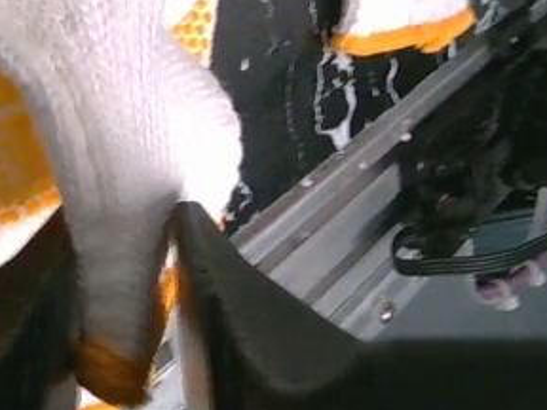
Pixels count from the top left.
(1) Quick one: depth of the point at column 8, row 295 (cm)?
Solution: 9.3 cm
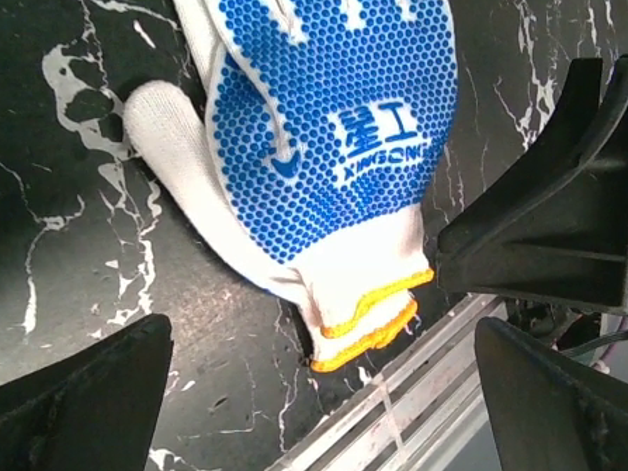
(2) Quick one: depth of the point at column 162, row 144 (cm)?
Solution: 21.0 cm
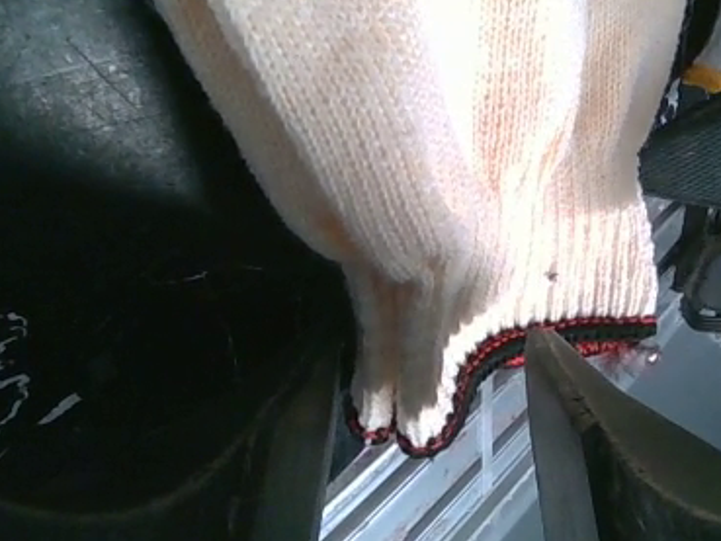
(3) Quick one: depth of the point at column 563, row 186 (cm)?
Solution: 15.1 cm
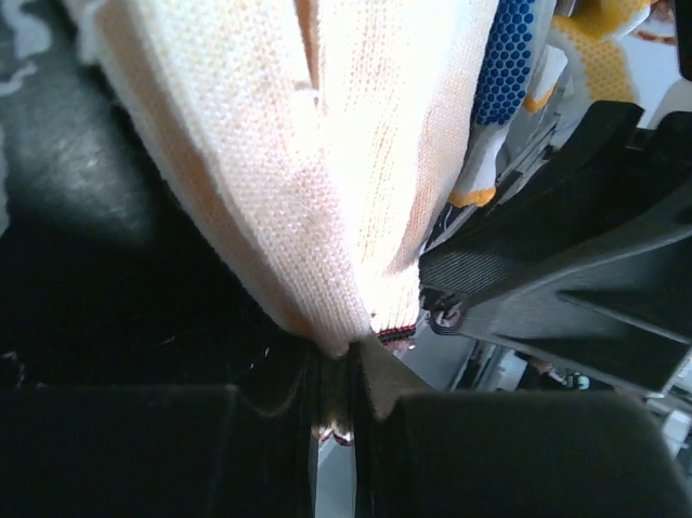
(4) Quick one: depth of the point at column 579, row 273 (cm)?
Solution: 14.4 cm
